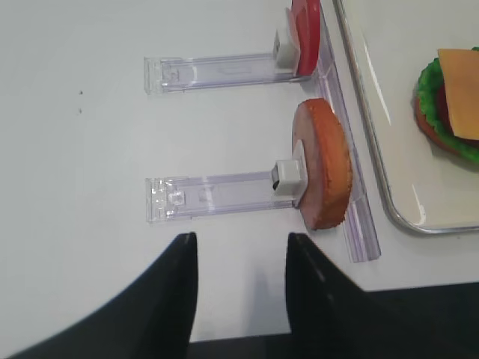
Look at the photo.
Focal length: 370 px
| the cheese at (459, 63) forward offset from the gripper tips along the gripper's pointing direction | 21.6 centimetres |
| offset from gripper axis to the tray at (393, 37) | right 15.9 centimetres, up 5.2 centimetres |
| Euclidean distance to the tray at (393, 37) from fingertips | 34.1 centimetres |
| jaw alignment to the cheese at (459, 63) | right 18.6 centimetres, up 3.5 centimetres |
